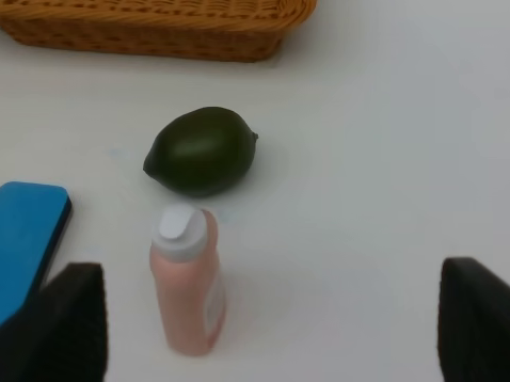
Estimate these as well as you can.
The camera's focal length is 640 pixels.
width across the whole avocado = 6.3 centimetres
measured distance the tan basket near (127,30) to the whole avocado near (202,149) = 13.5 centimetres
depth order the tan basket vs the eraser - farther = The tan basket
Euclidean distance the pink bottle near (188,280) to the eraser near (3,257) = 15.0 centimetres
